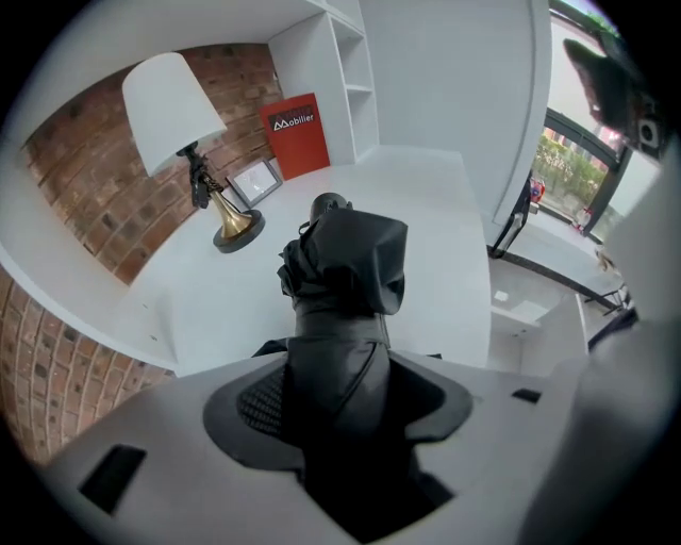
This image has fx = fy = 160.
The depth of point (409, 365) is 3.3 inches.
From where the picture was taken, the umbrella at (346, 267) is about 3.4 inches away.
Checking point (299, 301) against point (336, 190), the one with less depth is point (299, 301).
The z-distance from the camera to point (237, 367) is 2.9 inches.
